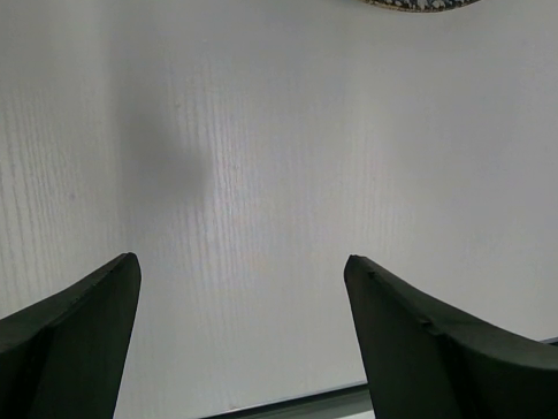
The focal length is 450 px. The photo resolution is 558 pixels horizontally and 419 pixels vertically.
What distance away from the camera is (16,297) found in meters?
0.231

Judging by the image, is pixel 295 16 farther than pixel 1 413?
Yes

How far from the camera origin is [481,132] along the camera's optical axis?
1.009ft

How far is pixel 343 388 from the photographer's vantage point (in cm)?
32.0

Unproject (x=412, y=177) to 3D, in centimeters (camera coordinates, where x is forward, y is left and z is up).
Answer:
(29.7, -8.6, 2.1)

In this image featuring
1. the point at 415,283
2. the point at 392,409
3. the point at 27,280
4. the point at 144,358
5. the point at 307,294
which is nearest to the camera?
the point at 392,409

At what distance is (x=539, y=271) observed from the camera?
0.356 meters

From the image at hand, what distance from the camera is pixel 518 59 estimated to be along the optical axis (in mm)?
304

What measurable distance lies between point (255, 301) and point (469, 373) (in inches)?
8.45

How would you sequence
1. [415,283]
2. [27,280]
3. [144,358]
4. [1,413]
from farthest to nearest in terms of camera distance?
[415,283]
[144,358]
[27,280]
[1,413]

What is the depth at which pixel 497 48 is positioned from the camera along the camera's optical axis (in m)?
0.296

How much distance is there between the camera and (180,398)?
0.910ft

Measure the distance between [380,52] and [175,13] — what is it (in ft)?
0.397

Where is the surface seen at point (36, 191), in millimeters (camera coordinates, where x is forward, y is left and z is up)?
(223, 125, 9)

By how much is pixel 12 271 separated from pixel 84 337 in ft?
0.530

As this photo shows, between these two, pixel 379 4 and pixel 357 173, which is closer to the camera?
pixel 379 4

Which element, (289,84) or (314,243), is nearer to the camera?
(289,84)

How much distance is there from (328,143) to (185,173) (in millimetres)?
87

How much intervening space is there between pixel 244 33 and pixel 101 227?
13.0 centimetres

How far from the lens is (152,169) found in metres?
0.240

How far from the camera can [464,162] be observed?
309 millimetres

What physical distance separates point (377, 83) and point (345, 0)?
5.1 centimetres

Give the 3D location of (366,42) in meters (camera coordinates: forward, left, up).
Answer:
(0.265, -0.051, 0.098)
